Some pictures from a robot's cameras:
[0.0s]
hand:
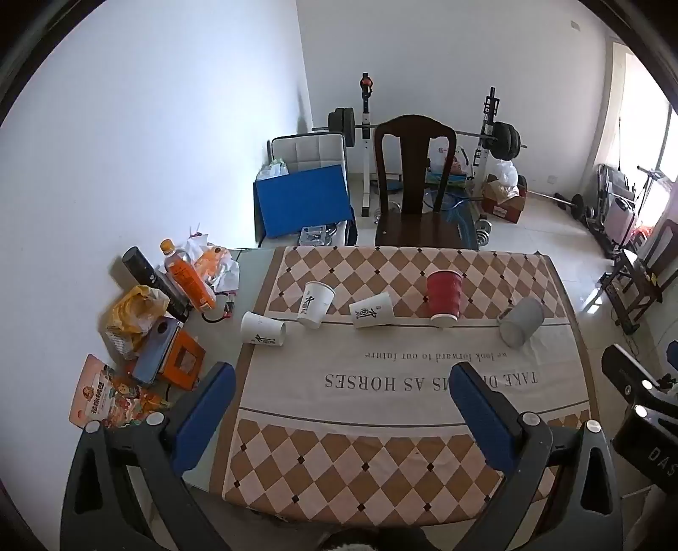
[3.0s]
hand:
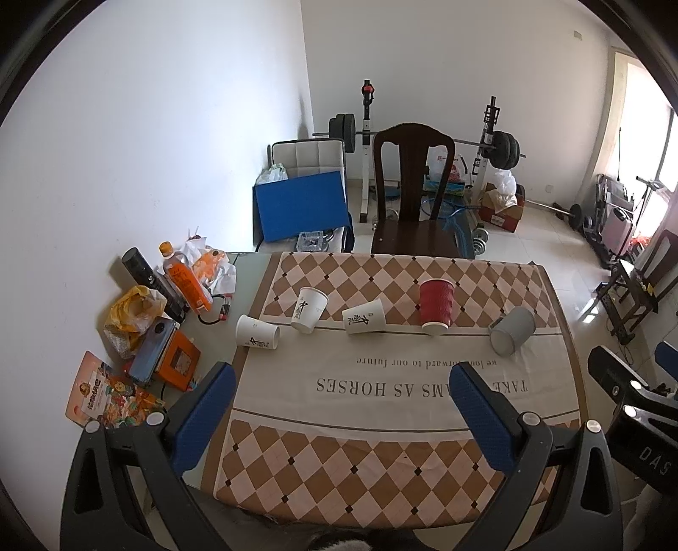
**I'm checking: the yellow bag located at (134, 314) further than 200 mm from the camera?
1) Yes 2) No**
1

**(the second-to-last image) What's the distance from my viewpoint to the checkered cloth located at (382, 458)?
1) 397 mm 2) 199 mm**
1

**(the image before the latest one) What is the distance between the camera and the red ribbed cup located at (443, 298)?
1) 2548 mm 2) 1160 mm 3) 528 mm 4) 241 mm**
3

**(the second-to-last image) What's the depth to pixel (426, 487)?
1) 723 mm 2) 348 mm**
2

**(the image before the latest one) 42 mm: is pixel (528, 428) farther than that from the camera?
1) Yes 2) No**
1

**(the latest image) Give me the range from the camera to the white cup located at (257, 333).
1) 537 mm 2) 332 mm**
1

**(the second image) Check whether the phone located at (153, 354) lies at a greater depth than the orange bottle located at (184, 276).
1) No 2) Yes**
1

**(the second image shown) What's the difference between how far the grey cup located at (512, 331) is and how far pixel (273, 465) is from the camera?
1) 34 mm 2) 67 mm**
2

